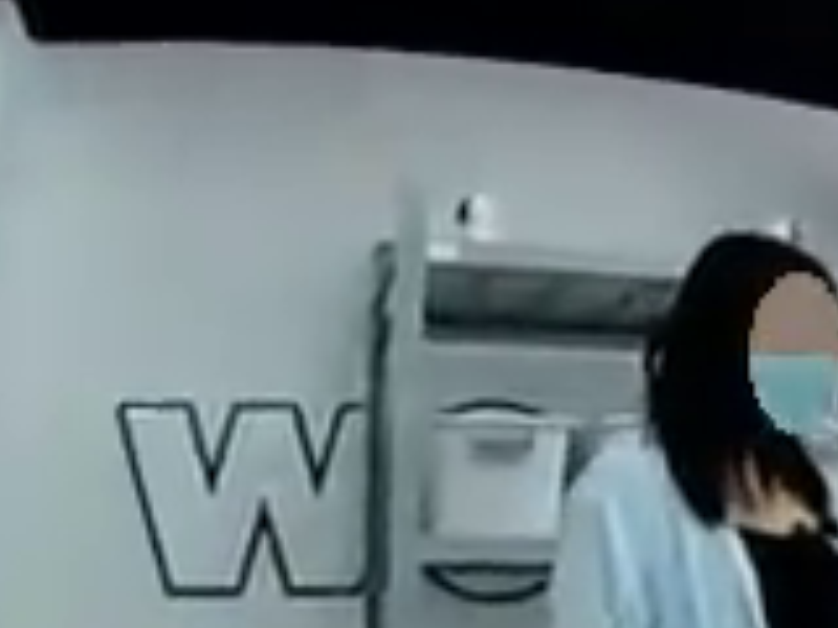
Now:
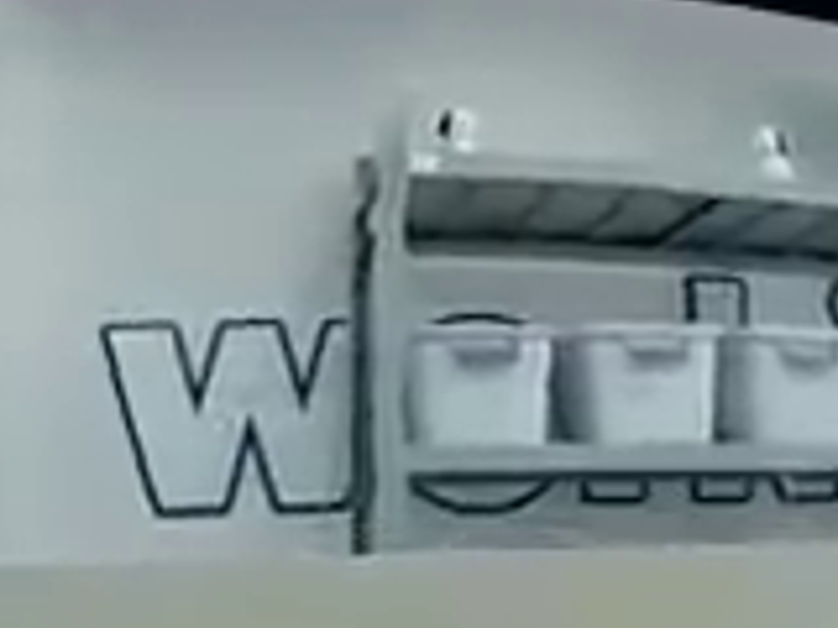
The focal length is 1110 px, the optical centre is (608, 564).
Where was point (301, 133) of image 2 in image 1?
[319, 216]
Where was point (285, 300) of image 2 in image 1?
[301, 384]
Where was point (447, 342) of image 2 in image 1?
[464, 430]
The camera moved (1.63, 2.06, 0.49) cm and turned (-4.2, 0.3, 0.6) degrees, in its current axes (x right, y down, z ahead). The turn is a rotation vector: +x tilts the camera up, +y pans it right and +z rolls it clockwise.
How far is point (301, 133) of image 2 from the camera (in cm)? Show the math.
In image 1: (319, 216)
Lens distortion: too large to triangulate
Depth ≈ 248.8 cm
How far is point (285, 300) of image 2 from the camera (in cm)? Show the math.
In image 1: (301, 384)
Lens distortion: too large to triangulate
Depth ≈ 249.0 cm
